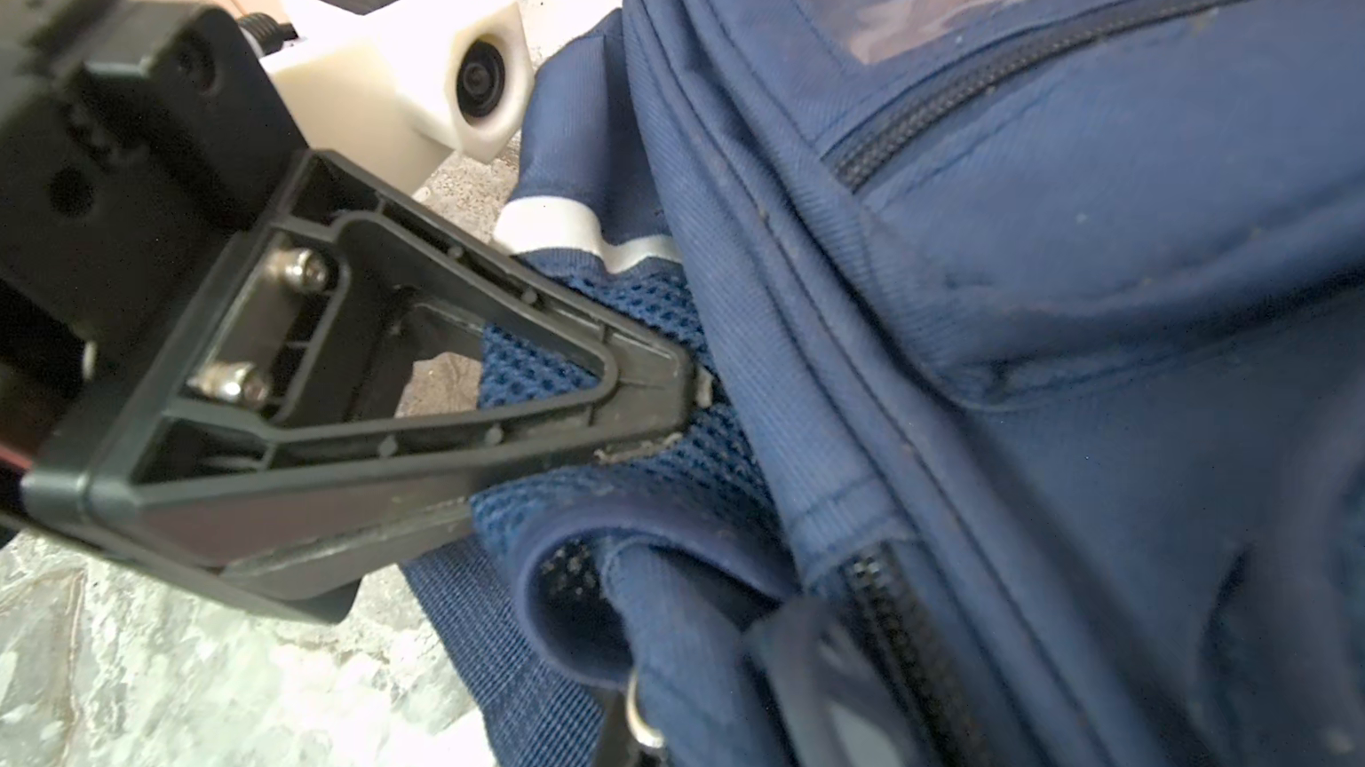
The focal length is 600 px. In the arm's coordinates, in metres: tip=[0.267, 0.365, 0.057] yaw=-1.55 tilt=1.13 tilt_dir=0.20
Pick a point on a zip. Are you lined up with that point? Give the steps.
Zip: pixel (1014, 55)
Spot straight below the gripper: (731, 738)
Offset right in the picture ≈ 0.077 m
Offset up in the picture ≈ 0.085 m
Picture right, in the arm's axes = (cos(yaw), sin(yaw)) = (cos(-1.55), sin(-1.55)) = (0.021, -1.000)
Picture up, in the arm's axes = (-sin(yaw), cos(yaw)) = (1.000, 0.021)
Move = offset right × picture right + offset up × picture up = 0.077 × (0.021, -1.000) + 0.085 × (1.000, 0.021) = (0.087, -0.075) m
New position = tip + move = (0.267, 0.365) + (0.087, -0.075) = (0.354, 0.290) m
Distance to move = √(0.087² + (-0.075)²) = 0.115 m
Lined up (within 0.02 m)? 0.115 ≥ 0.02, so no
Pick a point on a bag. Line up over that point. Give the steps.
Bag: pixel (1067, 292)
Spot straight below the gripper: (731, 738)
Offset right in the picture ≈ 0.069 m
Offset up in the picture ≈ 0.039 m
Picture right, in the arm's axes = (cos(yaw), sin(yaw)) = (cos(-1.55), sin(-1.55)) = (0.021, -1.000)
Picture up, in the arm's axes = (-sin(yaw), cos(yaw)) = (1.000, 0.021)
Move = offset right × picture right + offset up × picture up = 0.069 × (0.021, -1.000) + 0.039 × (1.000, 0.021) = (0.040, -0.068) m
New position = tip + move = (0.267, 0.365) + (0.040, -0.068) = (0.307, 0.297) m
Distance to move = √(0.040² + (-0.068)²) = 0.079 m
Lined up already (within 0.02 m)? 0.079 ≥ 0.02, so no
